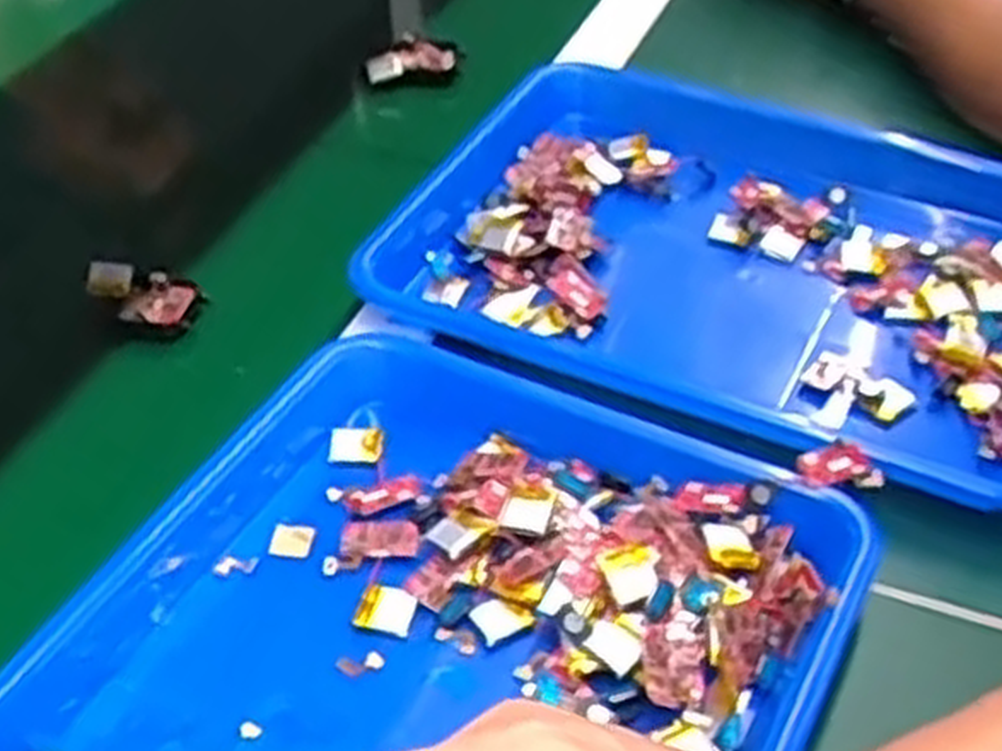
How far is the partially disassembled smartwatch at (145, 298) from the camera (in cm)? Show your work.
Edge pixels: (84, 282), (199, 313)
Actual size ≈ 5.7 cm
Size in the image = √((199 − 84)² + (313 − 282)²) = 119 px
Focal length ≈ 1230 px
Depth = focal length × actual size ÷ size in the image = 1230 × 5.7 ÷ 119 = 58.9 cm
